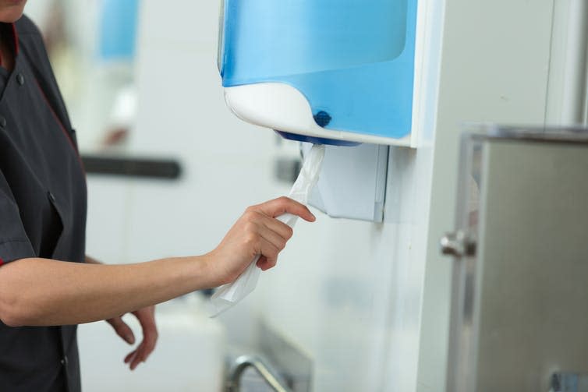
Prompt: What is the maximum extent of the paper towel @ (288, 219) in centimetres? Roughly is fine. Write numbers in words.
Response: twenty-six centimetres

